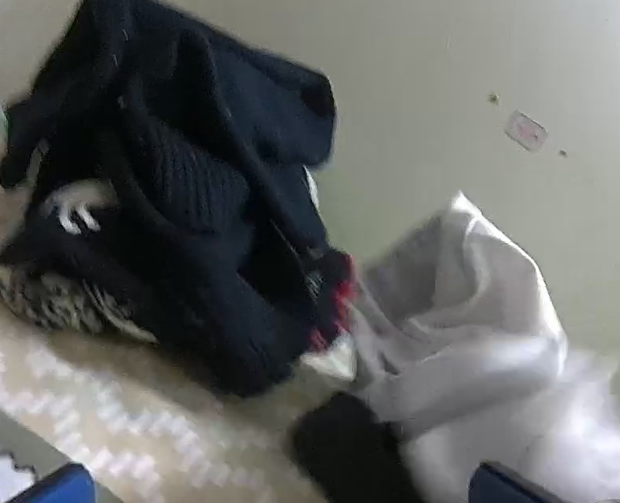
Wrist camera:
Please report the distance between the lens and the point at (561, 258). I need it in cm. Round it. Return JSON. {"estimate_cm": 51}
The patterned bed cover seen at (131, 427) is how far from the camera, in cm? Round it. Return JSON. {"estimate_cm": 23}
